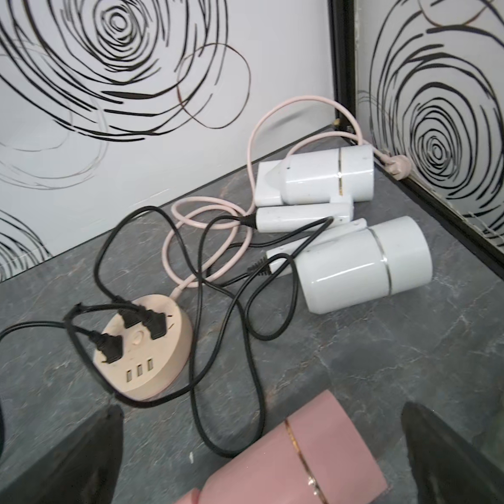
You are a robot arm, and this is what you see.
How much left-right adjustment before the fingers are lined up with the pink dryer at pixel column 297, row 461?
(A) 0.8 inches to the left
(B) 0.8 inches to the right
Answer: B
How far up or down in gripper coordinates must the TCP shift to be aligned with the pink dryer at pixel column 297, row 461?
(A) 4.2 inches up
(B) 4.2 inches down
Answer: B
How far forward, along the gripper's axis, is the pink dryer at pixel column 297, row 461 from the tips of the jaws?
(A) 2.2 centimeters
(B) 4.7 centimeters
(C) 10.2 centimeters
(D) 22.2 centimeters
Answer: B
